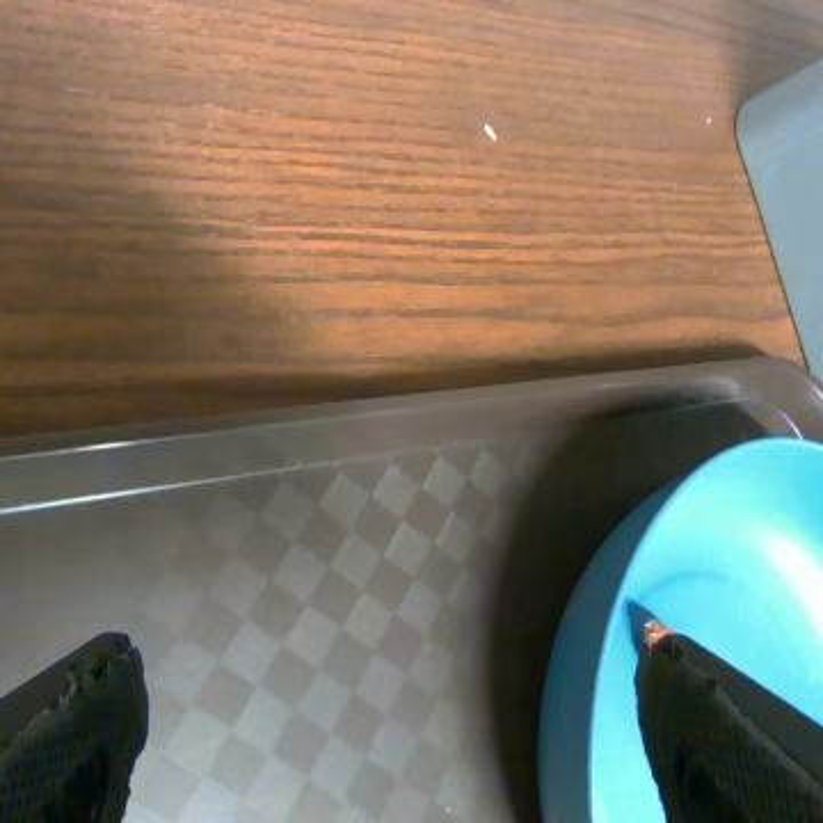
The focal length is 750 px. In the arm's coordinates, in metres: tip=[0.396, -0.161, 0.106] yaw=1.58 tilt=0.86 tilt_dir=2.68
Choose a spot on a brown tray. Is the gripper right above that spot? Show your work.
Brown tray: pixel (330, 552)
Going straight down, the gripper lands at: (178, 649)
Error right in the picture ≈ 0.041 m
Error up in the picture ≈ 0.027 m
Picture right, in the arm's axes = (cos(yaw), sin(yaw)) = (cos(1.58), sin(1.58)) = (-0.009, 1.000)
Picture up, in the arm's axes = (-sin(yaw), cos(yaw)) = (-1.000, -0.009)
Move = error right · picture right + error up · picture up = 0.041 · (-0.009, 1.000) + 0.027 · (-1.000, -0.009) = (-0.027, 0.041) m
Target = tip + move = (0.396, -0.161) + (-0.027, 0.041) = (0.369, -0.120) m
Distance to move = √((-0.027)² + 0.041²) = 0.049 m
Lined up (within 0.02 m)? 0.049 ≥ 0.02, so no
